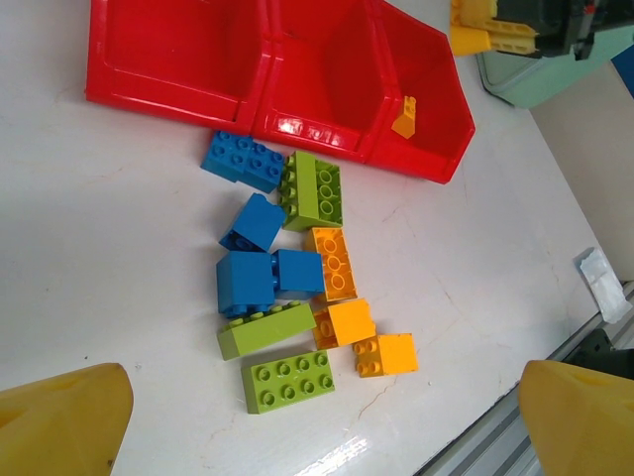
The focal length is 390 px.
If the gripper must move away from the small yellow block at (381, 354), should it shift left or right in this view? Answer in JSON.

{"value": "left"}

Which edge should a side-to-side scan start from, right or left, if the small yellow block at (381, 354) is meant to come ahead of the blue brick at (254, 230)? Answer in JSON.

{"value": "right"}

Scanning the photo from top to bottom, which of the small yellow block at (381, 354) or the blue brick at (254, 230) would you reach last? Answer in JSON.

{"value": "the small yellow block"}

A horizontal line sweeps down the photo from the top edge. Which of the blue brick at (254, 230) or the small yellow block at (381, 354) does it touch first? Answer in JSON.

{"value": "the blue brick"}

